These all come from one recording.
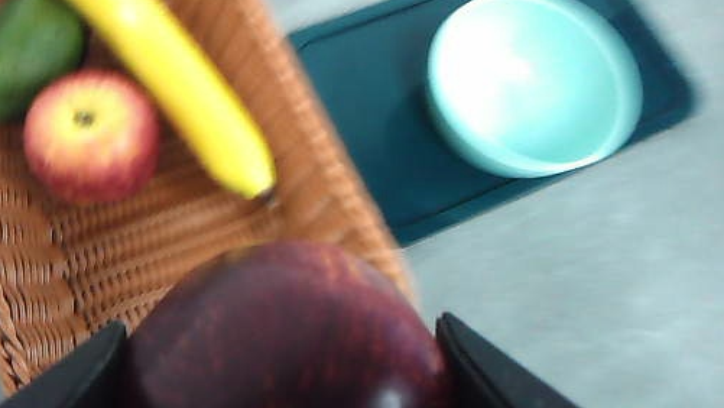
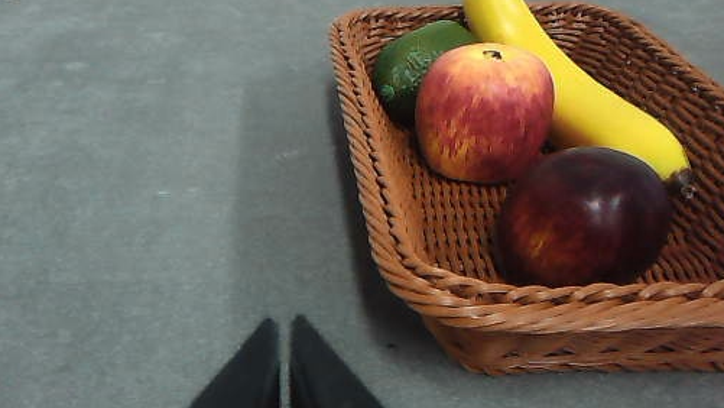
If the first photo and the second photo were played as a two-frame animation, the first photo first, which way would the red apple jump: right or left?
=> Right.
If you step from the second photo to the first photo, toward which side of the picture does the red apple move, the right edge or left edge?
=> Left edge.
